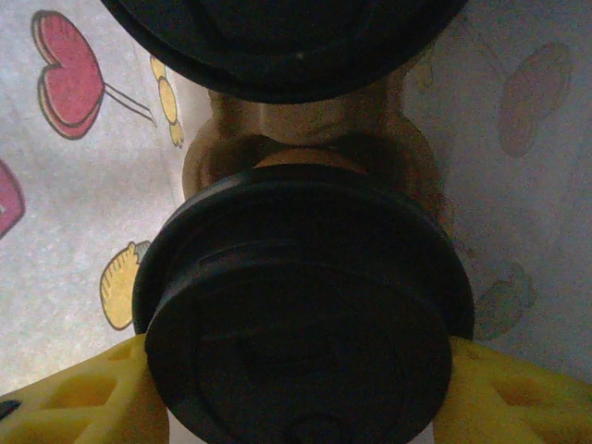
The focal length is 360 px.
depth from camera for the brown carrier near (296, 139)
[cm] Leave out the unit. 10.3
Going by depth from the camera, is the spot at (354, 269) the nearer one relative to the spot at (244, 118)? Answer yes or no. Yes.
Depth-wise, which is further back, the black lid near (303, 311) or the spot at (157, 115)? spot at (157, 115)
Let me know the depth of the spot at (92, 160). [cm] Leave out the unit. 11.2
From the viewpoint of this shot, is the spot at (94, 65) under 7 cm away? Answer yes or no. No.
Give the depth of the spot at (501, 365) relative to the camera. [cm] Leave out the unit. 7.4
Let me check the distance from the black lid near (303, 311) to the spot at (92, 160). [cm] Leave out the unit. 8.5
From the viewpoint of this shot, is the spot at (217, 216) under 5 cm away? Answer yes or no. No.
